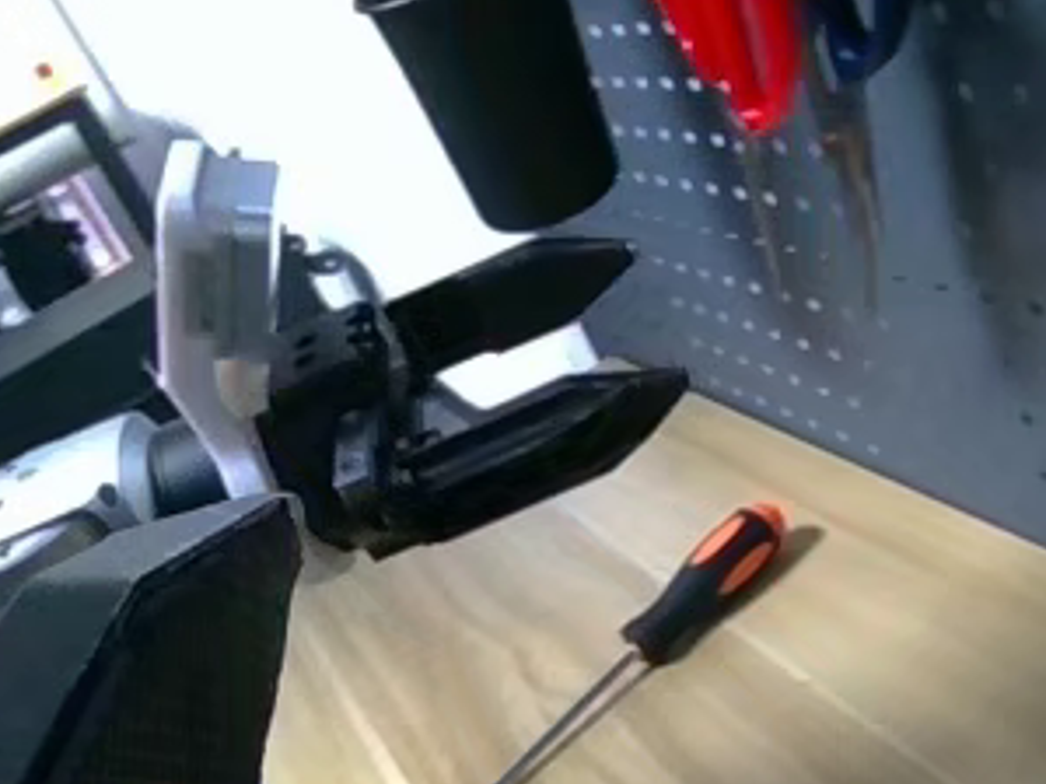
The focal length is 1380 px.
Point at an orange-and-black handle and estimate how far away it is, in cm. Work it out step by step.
Location: (743, 547)
Edge pixels: (639, 653), (780, 512)
Size in pixels = sqrt((780 - 639)^2 + (653 - 512)^2) = 199 px
Real size ≈ 8.4 cm
Depth = focal length * real size / size in pixels = 1380 * 8.4 / 199 = 58.3 cm
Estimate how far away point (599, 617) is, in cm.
60.9
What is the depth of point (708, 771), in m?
0.489
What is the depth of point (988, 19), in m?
0.362
